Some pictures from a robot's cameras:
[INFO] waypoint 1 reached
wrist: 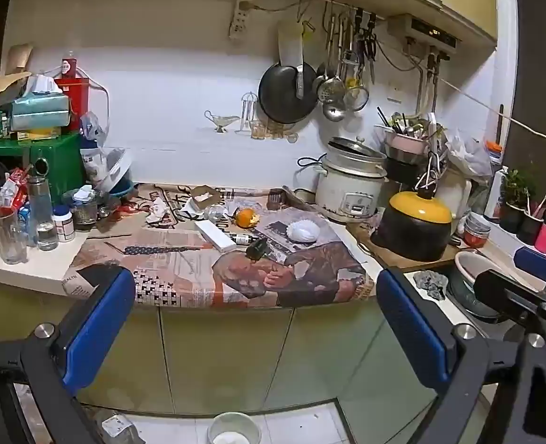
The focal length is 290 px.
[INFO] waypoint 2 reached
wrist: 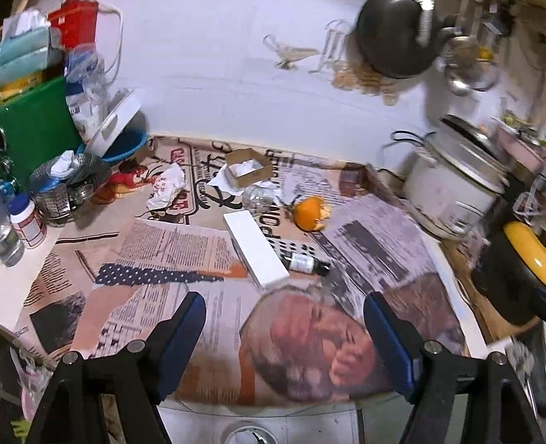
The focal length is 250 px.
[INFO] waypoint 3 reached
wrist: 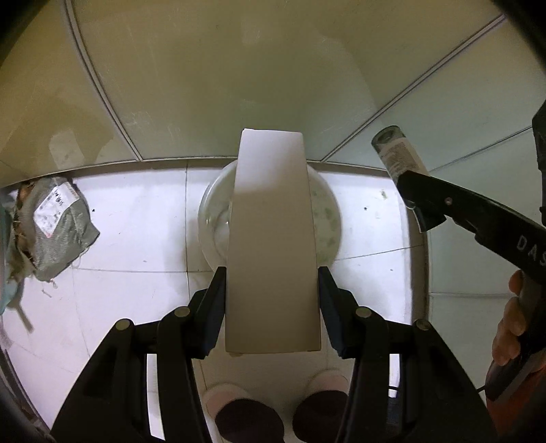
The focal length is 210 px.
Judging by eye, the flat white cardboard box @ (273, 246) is 11.4 cm from the camera.
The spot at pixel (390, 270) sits 45.6 cm from the camera.
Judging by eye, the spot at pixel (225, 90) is 19.4 cm from the camera.
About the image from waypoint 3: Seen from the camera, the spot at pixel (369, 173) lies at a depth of 47.7 cm.
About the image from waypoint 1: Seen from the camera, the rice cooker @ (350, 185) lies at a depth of 94.4 cm.
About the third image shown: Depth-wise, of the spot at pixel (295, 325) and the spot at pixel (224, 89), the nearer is the spot at pixel (295, 325).
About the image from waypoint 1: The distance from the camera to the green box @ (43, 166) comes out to 59.2 cm.
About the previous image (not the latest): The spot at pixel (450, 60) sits 39.4 cm from the camera.
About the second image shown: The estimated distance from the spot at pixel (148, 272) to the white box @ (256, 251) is 16.9 cm.
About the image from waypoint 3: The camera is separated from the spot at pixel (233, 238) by 11.4 cm.
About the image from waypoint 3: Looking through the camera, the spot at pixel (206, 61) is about 14.7 cm away.
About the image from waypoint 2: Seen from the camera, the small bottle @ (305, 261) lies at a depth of 37.8 cm.
